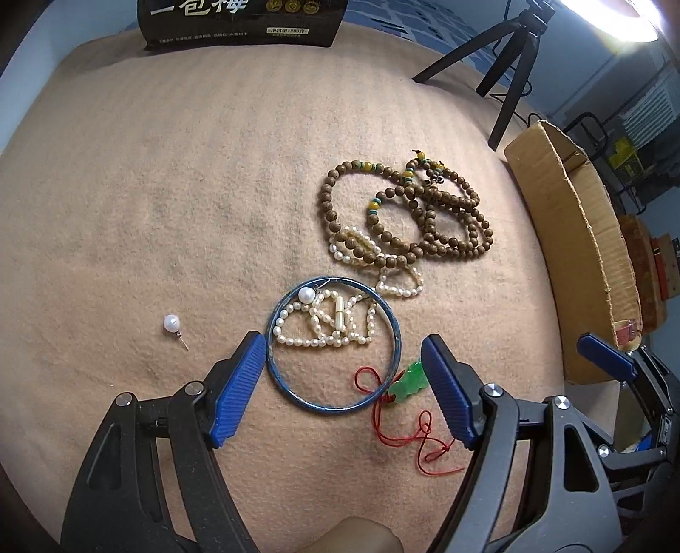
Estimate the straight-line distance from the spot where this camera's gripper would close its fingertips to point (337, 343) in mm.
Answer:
5

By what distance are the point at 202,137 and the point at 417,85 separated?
0.761 ft

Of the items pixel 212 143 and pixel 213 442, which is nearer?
pixel 213 442

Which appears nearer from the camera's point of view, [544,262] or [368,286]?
[368,286]

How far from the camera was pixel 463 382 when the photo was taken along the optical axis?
0.08 metres

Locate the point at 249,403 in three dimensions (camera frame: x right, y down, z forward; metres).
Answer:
(-0.044, 0.064, 0.108)

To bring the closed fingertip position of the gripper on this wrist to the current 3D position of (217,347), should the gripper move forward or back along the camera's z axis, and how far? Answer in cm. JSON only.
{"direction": "back", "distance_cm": 1.8}

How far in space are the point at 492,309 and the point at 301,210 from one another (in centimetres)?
14.2

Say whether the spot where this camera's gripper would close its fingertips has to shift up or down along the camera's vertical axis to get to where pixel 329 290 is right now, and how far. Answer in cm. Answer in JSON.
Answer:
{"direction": "up", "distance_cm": 2.3}

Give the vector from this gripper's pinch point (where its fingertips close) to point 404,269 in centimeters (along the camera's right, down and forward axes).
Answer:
(3.8, -3.4, 2.1)

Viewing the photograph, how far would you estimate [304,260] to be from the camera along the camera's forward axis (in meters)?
0.14

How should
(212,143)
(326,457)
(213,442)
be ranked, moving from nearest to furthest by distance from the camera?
(213,442) → (326,457) → (212,143)

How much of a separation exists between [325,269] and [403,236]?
55 millimetres

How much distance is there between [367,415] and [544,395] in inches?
6.42

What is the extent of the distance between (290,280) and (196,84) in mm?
197

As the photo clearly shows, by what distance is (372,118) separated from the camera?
0.621 feet

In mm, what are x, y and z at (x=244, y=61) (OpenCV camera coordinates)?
(-95, -203, 183)

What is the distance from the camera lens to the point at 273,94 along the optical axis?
174mm

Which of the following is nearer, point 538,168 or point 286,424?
point 286,424

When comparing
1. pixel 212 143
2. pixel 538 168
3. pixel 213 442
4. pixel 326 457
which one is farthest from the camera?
pixel 538 168

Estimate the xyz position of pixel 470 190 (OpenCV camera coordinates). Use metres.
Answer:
(0.101, -0.061, 0.181)

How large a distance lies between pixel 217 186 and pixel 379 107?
0.503ft

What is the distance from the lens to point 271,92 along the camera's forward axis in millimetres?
174

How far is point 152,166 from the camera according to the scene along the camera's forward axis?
130mm

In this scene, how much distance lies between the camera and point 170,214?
0.13 m

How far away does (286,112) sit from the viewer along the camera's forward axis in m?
0.17

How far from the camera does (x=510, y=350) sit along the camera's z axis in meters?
0.15
